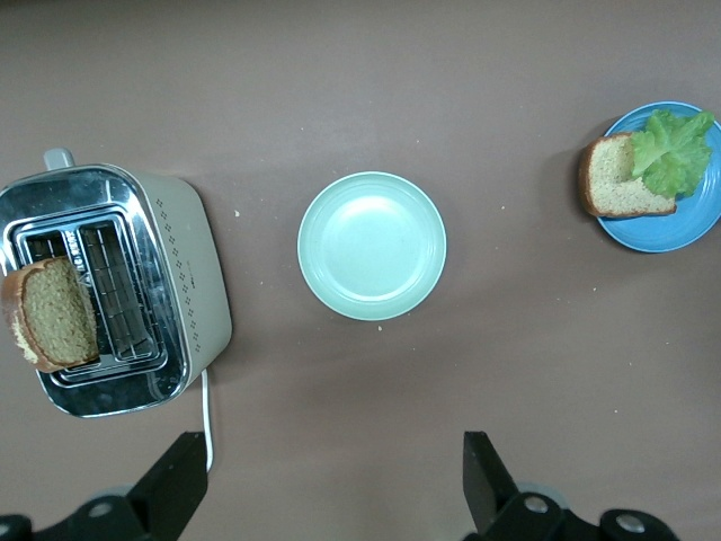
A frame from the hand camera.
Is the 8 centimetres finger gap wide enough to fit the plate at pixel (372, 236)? no
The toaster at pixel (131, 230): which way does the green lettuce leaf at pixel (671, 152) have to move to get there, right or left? left
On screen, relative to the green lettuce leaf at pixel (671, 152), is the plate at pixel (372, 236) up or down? down
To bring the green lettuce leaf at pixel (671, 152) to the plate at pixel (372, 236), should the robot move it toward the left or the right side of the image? left
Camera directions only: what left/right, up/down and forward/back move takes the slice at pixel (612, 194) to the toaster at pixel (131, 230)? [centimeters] left: 54.7 centimetres, then down: 6.3 centimetres, then back: 14.9 centimetres
